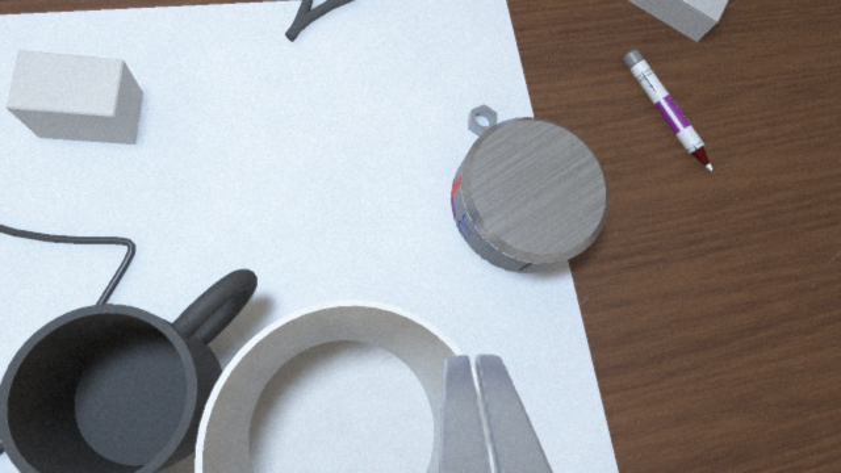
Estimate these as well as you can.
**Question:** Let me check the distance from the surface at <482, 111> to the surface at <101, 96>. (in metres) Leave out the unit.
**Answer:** 0.21

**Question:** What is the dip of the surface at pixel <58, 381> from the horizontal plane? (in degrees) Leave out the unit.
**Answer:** 90

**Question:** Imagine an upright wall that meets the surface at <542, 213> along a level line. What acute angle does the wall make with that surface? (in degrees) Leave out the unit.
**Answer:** 90

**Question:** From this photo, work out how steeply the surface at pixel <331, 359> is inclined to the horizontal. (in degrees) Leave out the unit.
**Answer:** 0

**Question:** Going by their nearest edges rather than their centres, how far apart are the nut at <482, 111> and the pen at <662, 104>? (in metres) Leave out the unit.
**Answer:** 0.10

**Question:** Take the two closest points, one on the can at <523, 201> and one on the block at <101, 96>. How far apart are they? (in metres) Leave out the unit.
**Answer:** 0.18

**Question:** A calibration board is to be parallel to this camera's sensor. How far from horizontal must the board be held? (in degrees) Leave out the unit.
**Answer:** 18

